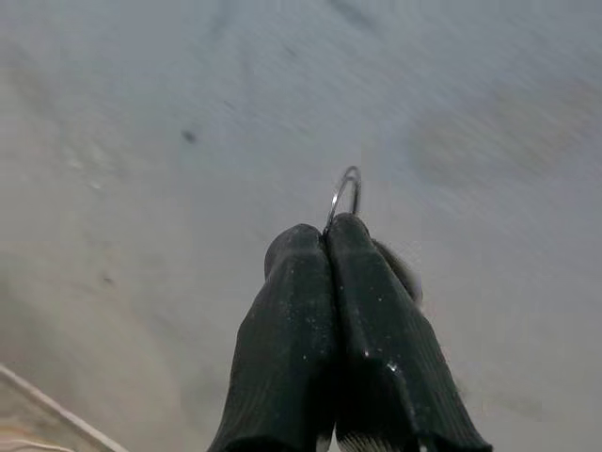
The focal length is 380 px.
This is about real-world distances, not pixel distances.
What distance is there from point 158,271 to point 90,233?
87 millimetres

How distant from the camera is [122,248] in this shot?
0.345m

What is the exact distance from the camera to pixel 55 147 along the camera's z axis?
0.322 m

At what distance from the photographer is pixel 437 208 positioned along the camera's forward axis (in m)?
0.180

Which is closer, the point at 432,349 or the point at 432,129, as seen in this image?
the point at 432,349

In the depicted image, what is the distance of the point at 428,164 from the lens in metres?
0.172

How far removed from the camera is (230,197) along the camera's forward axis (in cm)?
24.6

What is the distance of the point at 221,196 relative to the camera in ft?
0.822

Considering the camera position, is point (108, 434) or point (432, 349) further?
point (108, 434)

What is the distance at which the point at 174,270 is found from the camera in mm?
319

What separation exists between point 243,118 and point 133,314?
0.947 feet

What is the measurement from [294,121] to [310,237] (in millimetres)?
122

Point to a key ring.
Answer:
(346, 192)

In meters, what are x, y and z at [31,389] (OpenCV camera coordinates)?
(-0.752, 0.476, 1.079)

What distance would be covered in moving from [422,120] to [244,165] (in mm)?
107

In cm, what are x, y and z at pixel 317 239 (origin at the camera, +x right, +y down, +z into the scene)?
(0.4, 0.4, 8.7)

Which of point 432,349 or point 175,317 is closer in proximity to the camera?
point 432,349

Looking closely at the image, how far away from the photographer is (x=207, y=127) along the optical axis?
8.93 inches
